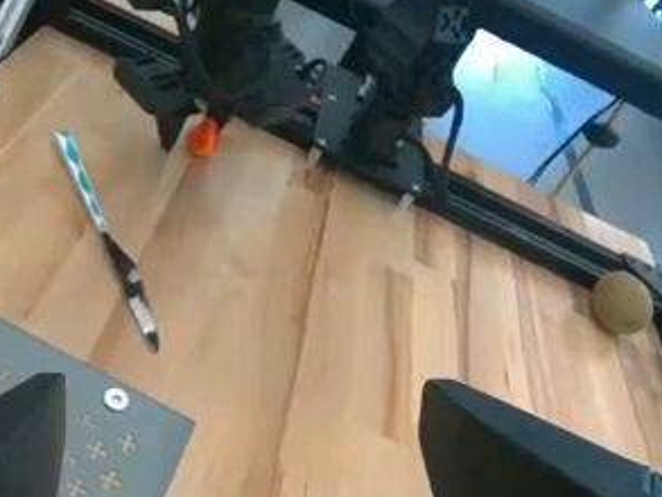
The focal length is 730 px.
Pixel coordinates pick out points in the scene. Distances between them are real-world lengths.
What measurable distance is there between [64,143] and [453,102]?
0.39 m

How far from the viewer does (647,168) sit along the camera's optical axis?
4118 millimetres

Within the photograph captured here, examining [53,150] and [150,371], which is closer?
[150,371]

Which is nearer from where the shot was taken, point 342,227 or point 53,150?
point 53,150

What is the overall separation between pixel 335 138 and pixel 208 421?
397 mm

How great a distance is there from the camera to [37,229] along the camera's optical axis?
50.7cm

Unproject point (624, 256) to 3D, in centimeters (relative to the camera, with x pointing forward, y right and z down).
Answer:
(91.3, 32.6, 1.1)

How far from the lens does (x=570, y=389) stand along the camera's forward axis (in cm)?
69.4

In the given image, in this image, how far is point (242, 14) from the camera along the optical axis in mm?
552

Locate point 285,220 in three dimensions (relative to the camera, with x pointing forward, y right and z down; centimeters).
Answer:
(67.2, -4.4, -2.5)

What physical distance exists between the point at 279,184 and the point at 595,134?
0.89 m

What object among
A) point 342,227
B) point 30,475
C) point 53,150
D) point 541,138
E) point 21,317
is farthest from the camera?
point 541,138

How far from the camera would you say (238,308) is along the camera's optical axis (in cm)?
55.4

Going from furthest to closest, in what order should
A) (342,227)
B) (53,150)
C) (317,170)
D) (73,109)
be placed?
(317,170), (342,227), (73,109), (53,150)

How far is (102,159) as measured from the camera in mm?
606

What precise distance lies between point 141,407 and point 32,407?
17.4 centimetres

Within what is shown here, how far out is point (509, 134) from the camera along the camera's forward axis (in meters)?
3.42

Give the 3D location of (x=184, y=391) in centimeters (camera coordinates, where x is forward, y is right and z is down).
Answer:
(46.9, -9.7, 9.4)

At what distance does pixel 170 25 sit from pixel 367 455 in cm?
55.2

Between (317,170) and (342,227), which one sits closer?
(342,227)

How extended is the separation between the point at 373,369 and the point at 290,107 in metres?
0.22

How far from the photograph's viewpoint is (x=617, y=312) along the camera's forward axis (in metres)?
0.80

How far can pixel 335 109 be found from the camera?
818 millimetres
